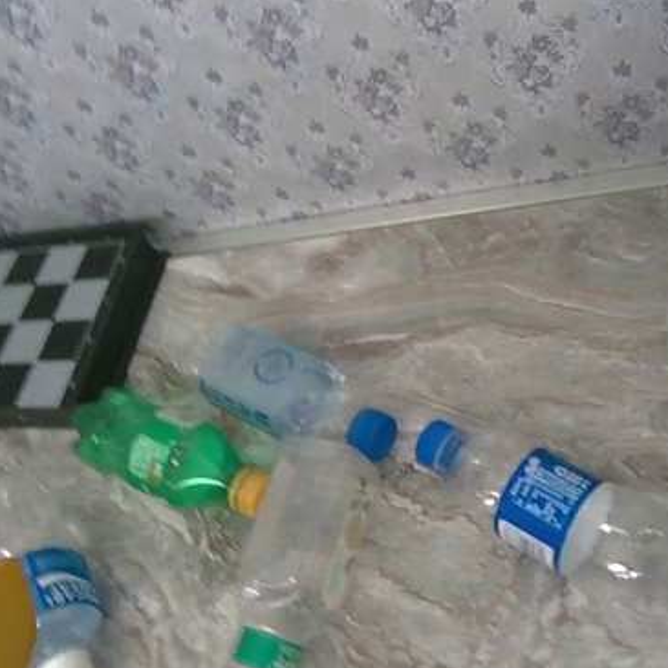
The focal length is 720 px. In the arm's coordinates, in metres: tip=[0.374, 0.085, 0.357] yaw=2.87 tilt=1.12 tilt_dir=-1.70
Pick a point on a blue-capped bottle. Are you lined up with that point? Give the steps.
Blue-capped bottle: pixel (548, 509)
Spot straight below the gripper: below the image
Offset right in the image ≈ 0.007 m
Offset up in the image ≈ 0.119 m
Image right, in the arm's axes = (cos(yaw), sin(yaw)) = (cos(2.87), sin(2.87)) = (-0.963, 0.268)
Image up, in the arm's axes = (-sin(yaw), cos(yaw)) = (-0.268, -0.963)
Move = offset right × image right + offset up × image up = 0.007 × (-0.963, 0.268) + 0.119 × (-0.268, -0.963) = (-0.039, -0.113) m
Target = tip + move = (0.374, 0.085) + (-0.039, -0.113) = (0.335, -0.028) m
Length of the move = √((-0.039)² + (-0.113)²) = 0.120 m
Lined up (within 0.02 m)? 0.120 ≥ 0.02, so no
